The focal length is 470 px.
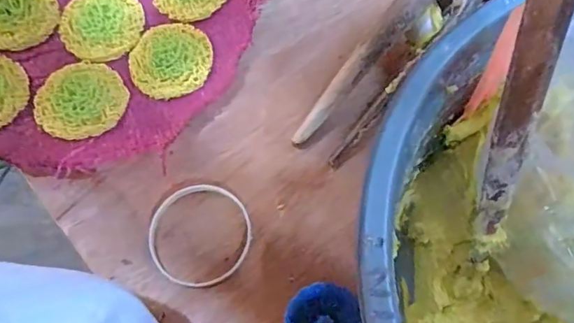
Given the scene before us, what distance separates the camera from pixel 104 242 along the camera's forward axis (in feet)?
1.414

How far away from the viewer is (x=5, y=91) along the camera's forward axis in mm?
462

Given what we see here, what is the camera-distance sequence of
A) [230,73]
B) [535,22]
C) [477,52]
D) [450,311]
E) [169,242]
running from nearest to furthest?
[535,22] < [477,52] < [450,311] < [169,242] < [230,73]

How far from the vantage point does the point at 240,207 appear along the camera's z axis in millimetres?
440

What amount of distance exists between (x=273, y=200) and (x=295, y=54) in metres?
0.155

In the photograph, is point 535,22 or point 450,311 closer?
point 535,22

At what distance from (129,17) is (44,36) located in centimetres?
8.4

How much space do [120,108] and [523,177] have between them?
13.85 inches

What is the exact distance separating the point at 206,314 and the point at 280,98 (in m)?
0.216

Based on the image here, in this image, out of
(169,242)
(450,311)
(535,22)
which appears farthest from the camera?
(169,242)

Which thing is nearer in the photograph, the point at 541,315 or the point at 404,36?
the point at 541,315

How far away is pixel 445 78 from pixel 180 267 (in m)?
0.273

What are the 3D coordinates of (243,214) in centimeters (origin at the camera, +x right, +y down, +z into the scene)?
(-3.9, 4.9, 43.8)

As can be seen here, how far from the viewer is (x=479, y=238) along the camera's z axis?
1.142 ft

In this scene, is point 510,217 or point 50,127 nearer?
point 510,217

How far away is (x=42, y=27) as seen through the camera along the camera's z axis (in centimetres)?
48.8

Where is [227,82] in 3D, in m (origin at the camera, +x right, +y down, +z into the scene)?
(-0.058, -0.077, 0.471)

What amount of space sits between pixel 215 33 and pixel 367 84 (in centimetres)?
16.2

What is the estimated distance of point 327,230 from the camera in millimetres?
440

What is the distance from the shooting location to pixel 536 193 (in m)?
0.326

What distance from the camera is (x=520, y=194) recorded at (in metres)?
0.334

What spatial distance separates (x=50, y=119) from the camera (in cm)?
45.1

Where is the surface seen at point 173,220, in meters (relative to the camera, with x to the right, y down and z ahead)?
(-0.102, 0.054, 0.435)
